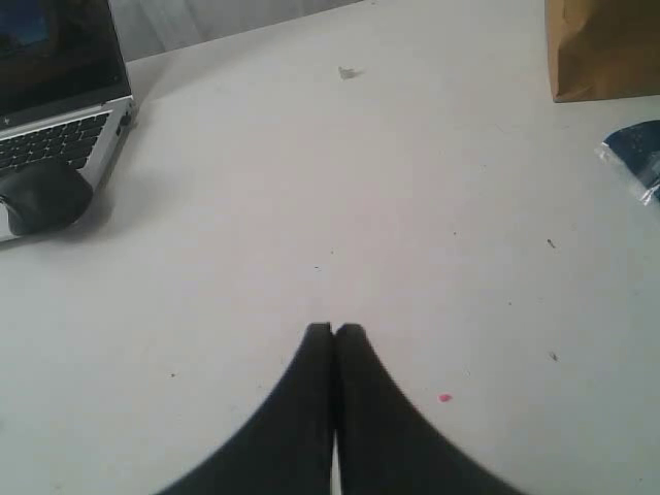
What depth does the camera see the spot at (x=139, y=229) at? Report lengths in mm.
410
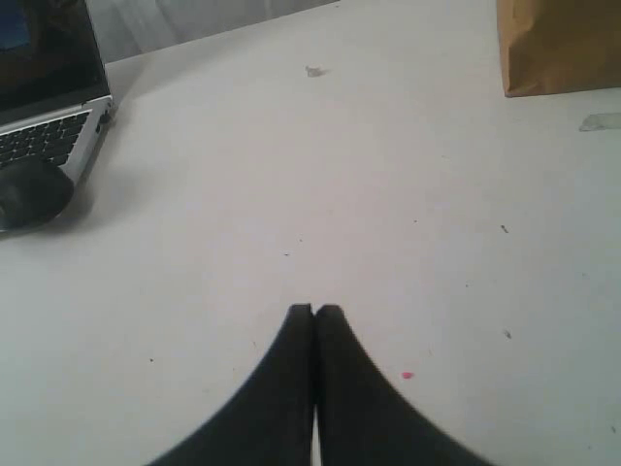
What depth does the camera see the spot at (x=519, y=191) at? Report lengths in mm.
273
